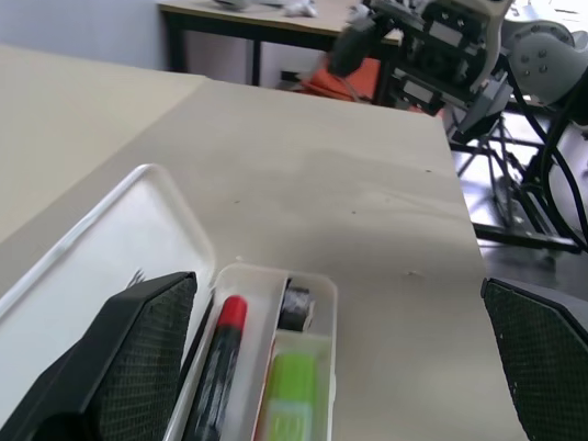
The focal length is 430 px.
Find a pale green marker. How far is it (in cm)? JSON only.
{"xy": [290, 394], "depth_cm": 23.1}
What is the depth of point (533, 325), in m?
0.082
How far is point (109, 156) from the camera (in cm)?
43.4
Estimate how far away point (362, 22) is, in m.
0.259
